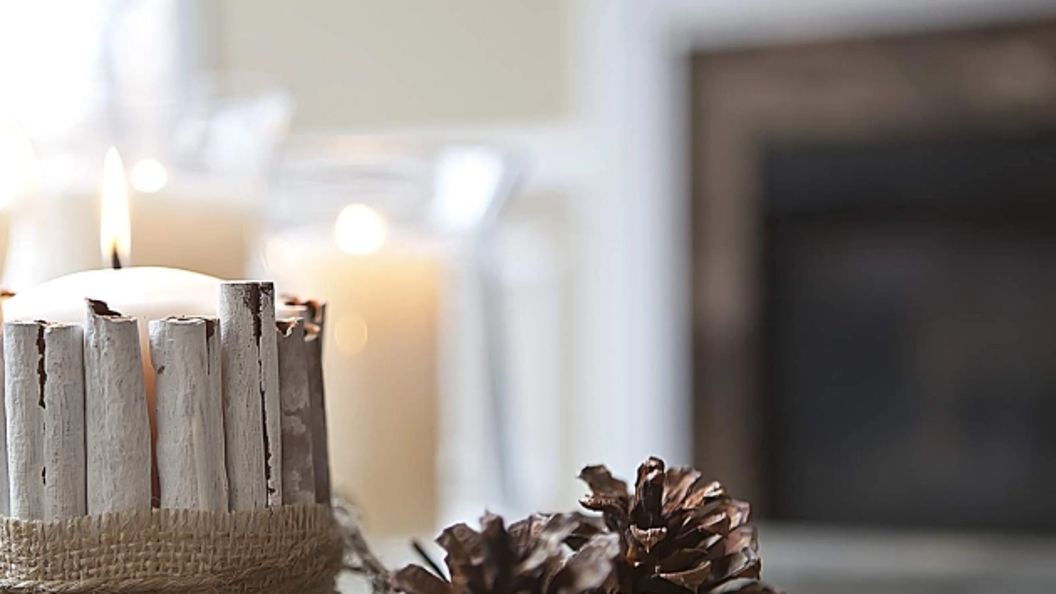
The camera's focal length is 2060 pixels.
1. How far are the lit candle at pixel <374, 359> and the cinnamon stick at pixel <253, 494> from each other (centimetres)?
Around 25.8 cm, point to point.
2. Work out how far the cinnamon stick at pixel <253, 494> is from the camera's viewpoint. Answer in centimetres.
It's roughly 41.1 cm from the lens.
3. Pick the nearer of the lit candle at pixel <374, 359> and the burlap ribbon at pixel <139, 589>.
the burlap ribbon
